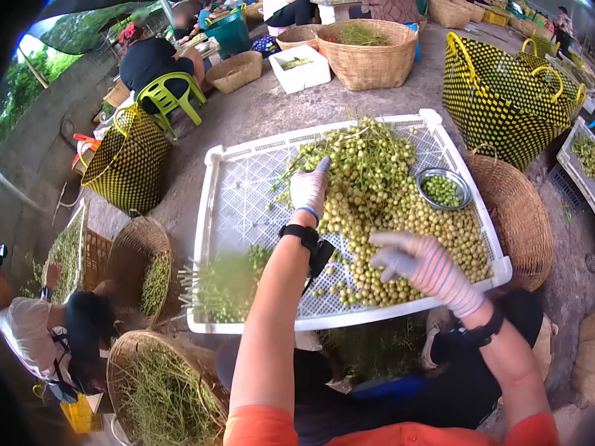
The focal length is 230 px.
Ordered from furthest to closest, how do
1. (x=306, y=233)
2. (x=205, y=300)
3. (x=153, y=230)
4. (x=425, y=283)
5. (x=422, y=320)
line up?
(x=153, y=230)
(x=422, y=320)
(x=205, y=300)
(x=306, y=233)
(x=425, y=283)

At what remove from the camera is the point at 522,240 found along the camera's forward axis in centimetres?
60.7

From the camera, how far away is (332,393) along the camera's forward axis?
1.700 ft

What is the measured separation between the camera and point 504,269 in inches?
14.19

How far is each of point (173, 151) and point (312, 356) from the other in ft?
4.856

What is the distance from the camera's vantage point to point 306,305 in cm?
50.9

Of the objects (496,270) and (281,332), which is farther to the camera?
(496,270)

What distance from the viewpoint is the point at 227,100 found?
1.688m

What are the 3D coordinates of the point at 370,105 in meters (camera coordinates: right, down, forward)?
(0.416, -0.700, 1.178)

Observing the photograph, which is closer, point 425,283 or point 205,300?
point 425,283

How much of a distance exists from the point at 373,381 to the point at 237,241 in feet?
1.785

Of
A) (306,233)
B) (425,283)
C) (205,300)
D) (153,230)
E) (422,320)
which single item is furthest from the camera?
(153,230)

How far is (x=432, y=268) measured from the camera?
0.238 meters

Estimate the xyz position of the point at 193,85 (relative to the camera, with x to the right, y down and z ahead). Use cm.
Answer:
(-84.3, -106.3, 142.0)

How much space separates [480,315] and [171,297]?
2.833 feet

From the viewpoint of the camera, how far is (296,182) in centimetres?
45.7

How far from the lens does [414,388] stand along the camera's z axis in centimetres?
45.6

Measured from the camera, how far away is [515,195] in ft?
2.128

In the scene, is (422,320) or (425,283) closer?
(425,283)

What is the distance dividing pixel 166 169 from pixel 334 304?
52.91 inches

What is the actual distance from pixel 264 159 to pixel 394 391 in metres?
0.825

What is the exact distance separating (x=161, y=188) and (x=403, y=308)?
1.427m

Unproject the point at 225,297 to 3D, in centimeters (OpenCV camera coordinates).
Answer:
(-17.1, 17.3, 49.7)
